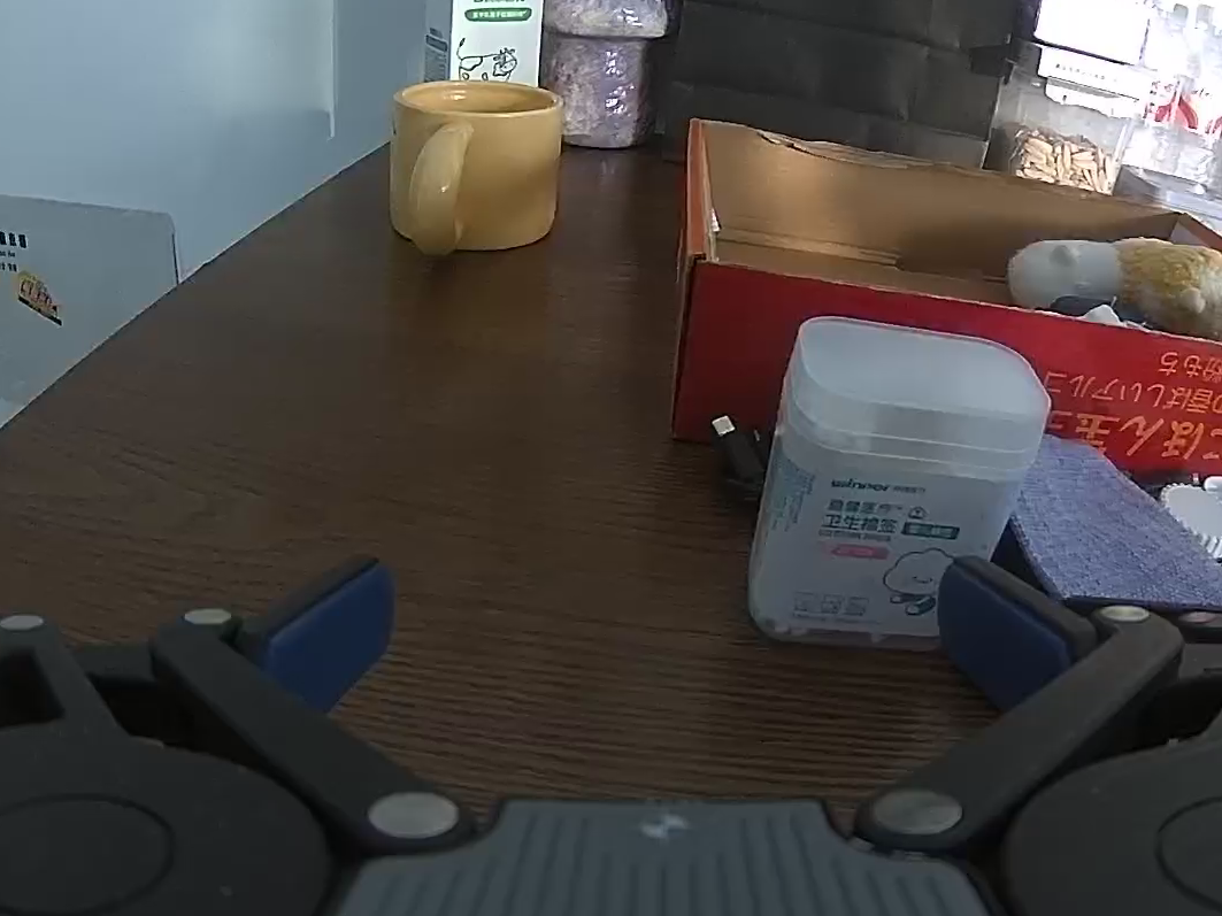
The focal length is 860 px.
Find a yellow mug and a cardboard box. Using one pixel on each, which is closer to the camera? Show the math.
Yellow mug: at (471, 144), depth: about 41.7 cm
Cardboard box: at (797, 231), depth: about 50.4 cm
Compare the depths: 41.7 < 50.4
Answer: yellow mug
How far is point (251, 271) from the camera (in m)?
0.401
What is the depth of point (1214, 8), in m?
0.628
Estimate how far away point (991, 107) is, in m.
0.619
